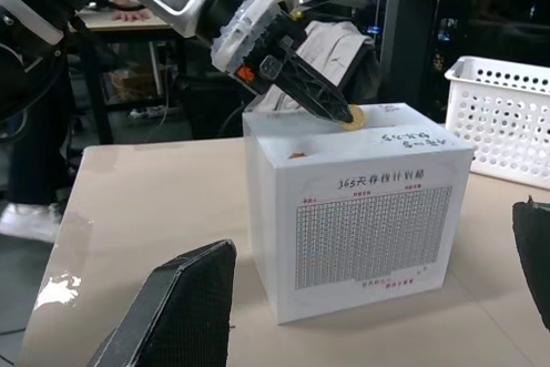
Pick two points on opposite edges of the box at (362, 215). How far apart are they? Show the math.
True size ≈ 15.0 cm
Edge pixels: (357, 131), (368, 301)
Apparent size = √((368 - 357)² + (301 - 131)²) = 170 px
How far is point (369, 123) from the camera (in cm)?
38.8
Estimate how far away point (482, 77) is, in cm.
71.1
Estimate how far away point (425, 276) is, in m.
0.399
